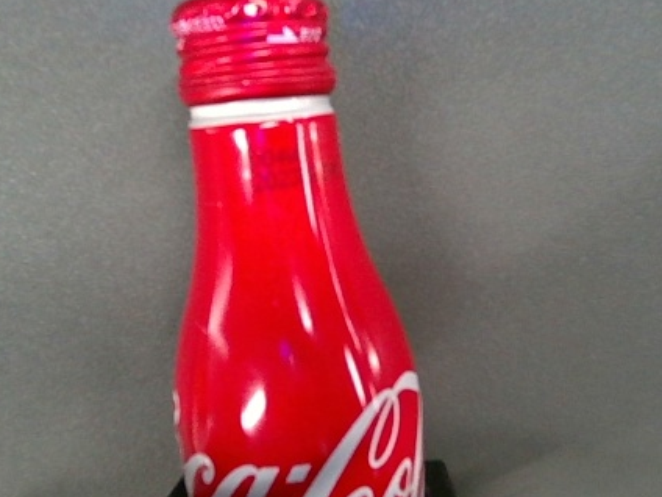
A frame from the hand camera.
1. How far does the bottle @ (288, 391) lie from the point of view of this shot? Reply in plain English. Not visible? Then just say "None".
The depth of the bottle @ (288, 391) is 10 cm.
